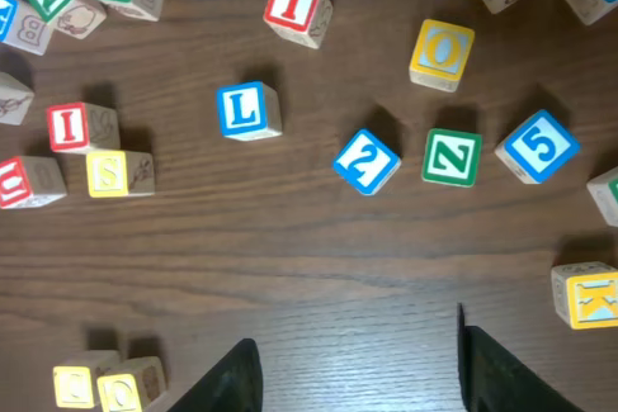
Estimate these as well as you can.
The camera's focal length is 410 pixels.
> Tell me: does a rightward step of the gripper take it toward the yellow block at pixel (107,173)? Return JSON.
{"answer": false}
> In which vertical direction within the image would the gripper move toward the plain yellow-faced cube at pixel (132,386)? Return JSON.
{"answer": "down"}
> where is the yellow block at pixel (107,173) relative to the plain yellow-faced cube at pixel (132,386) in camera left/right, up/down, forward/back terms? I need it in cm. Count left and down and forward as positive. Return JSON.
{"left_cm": 1.2, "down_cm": -14.6, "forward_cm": -0.8}
